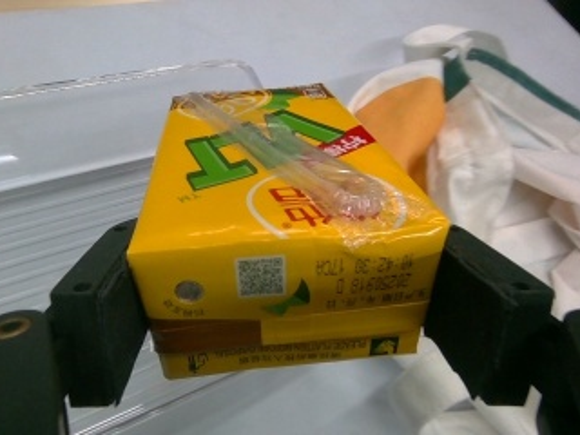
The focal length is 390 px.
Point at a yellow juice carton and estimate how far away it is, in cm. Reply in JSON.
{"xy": [280, 285], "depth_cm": 7.9}
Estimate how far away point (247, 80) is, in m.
0.33
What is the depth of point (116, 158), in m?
0.27
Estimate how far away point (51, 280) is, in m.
0.23
